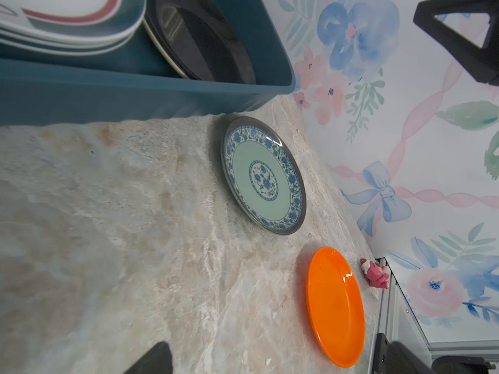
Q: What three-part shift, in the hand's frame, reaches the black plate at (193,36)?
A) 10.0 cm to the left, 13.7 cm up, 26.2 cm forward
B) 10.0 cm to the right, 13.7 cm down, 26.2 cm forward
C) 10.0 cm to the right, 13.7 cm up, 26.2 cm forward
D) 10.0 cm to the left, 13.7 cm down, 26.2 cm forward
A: A
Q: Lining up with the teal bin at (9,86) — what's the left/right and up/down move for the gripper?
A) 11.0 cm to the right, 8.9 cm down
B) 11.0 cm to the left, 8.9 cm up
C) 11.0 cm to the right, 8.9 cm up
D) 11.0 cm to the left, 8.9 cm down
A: B
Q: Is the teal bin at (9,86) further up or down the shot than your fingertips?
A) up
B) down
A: A
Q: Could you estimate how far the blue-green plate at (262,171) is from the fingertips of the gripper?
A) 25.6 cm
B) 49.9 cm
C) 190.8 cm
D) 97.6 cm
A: A
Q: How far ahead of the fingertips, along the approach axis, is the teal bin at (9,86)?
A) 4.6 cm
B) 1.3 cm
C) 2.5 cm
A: A
